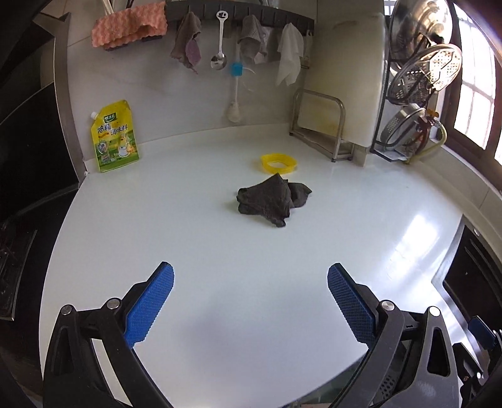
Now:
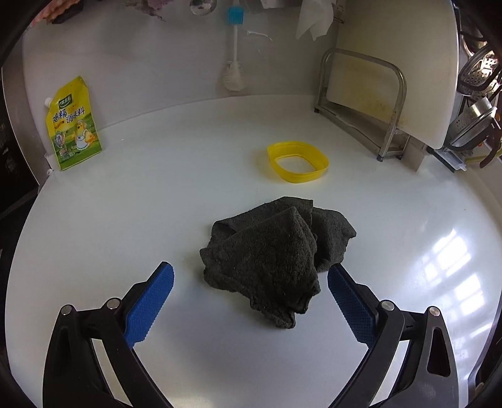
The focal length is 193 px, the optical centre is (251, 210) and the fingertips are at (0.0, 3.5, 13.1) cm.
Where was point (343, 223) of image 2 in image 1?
[304, 186]
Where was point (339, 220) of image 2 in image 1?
[302, 185]
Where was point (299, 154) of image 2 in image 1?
[279, 161]
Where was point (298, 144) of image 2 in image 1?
[278, 155]
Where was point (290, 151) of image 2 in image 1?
[273, 159]
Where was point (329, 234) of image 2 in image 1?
[296, 189]
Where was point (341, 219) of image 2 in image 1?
[303, 185]
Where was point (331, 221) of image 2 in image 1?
[297, 185]
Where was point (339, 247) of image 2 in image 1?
[302, 195]
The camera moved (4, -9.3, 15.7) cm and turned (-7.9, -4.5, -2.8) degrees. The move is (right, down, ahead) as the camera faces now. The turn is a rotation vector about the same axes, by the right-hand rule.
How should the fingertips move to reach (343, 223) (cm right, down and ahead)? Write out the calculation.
In image 1: (304, 186)
Lens distortion: small
Corrected for the turn = (304, 186) rotated by (7.9, 4.5, 2.8) degrees = (324, 161)
Disparity in y = 161 − 223 = -62 px
Pixels from centre = 161 − 210 = -49 px
Depth = (focal length × move down − pixels from centre × move ahead) / disparity = (193 × (-9.3) − (-49) × 15.7) / (-62) = (-1794.9 − (-769.3)) / (-62) = -1025.6 / (-62) = 16.5 cm
Right of the camera ≈ 8.6 cm
Down from the camera ≈ 1.3 cm
From the fingertips = (right, down, depth) − fingertips = (8.6, 1.3, 16.5) − (0.0, 3.5, 13.1) = (8.6, -2.2, 3.4) cm
Is that point where the fingertips would close? no
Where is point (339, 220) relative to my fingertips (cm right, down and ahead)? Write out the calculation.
In image 1: (302, 185)
Lens distortion: small
Corrected for the turn = (302, 185) rotated by (7.9, 4.5, 2.8) degrees = (322, 159)
Disparity in y = 159 − 220 = -61 px
Pixels from centre = 159 − 210 = -51 px
Depth = (focal length × move down − pixels from centre × move ahead) / disparity = (193 × (-9.3) − (-51) × 15.7) / (-61) = (-1794.9 − (-800.7)) / (-61) = -994.2 / (-61) = 16.3 cm
Right of the camera ≈ 8.0 cm
Down from the camera ≈ 0.9 cm
From the fingertips = (right, down, depth) − fingertips = (8.0, 0.9, 16.3) − (0.0, 3.5, 13.1) = (8.0, -2.6, 3.2) cm
Is that point where the fingertips would close? no
